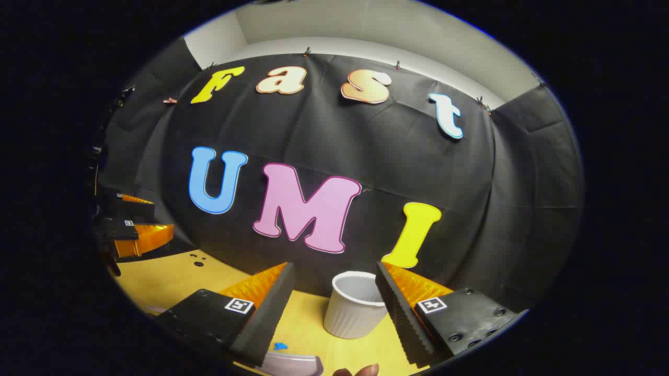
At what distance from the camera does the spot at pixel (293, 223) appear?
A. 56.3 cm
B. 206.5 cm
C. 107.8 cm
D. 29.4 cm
A. 56.3 cm
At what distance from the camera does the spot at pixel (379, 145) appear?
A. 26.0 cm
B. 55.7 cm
B. 55.7 cm
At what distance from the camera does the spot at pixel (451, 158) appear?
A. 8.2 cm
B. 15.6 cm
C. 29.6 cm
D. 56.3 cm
D. 56.3 cm
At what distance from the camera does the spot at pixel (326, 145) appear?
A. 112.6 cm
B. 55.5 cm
B. 55.5 cm
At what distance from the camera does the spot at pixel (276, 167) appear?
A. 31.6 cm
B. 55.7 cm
B. 55.7 cm
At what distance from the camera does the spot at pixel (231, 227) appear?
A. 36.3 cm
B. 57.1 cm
B. 57.1 cm
